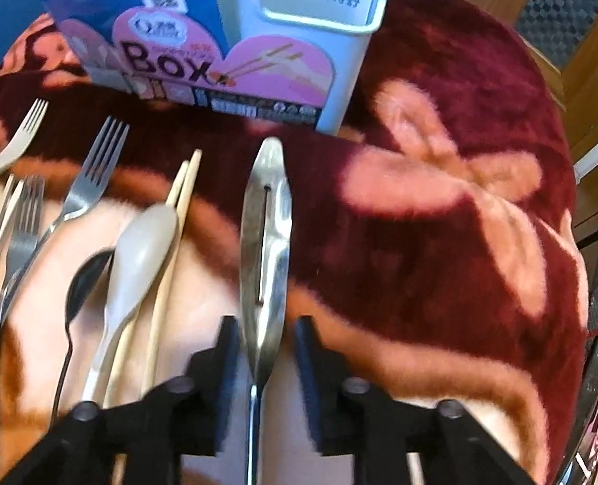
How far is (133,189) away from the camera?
0.469ft

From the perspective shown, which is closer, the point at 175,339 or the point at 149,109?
the point at 175,339

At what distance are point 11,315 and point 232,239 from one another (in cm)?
12.8

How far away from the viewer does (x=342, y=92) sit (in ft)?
0.480

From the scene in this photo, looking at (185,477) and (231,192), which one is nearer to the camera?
(185,477)

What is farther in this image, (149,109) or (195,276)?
(149,109)

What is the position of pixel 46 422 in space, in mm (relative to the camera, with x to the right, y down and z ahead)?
(-117, 87, 97)

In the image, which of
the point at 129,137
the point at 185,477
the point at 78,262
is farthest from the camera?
the point at 129,137

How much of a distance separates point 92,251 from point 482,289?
0.195 m

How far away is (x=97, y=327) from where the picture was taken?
0.119m

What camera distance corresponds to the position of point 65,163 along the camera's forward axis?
144 millimetres

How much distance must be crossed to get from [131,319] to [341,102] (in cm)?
14.6

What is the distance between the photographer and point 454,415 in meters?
0.065

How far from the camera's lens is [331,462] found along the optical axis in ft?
0.361

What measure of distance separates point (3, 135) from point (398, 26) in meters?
0.336

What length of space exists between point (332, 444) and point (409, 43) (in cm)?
27.3

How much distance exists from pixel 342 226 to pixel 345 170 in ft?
0.104

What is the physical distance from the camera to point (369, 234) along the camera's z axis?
0.148 meters

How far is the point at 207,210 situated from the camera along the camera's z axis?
5.65 inches

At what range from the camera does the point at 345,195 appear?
154mm

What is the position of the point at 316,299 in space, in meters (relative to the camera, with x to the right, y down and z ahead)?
(0.007, 0.024, 0.134)

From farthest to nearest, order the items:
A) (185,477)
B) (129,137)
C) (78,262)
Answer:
(129,137) > (78,262) > (185,477)

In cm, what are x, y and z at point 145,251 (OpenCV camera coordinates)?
(-6.2, 0.4, 12.0)
